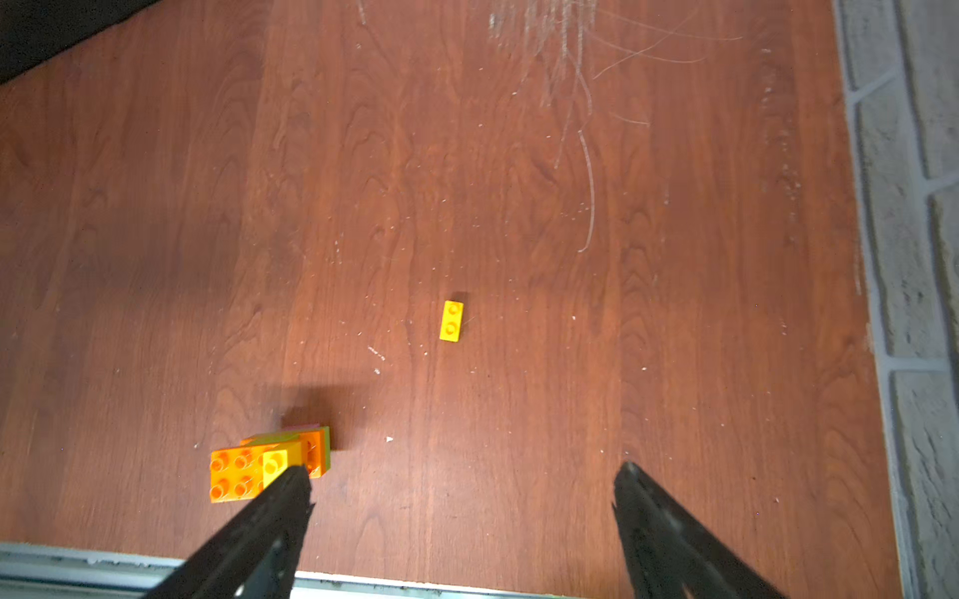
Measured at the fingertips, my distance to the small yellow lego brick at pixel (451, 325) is 203mm.
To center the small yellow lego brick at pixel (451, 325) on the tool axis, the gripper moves 13mm to the left and 68mm down.
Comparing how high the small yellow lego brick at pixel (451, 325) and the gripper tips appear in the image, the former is higher.
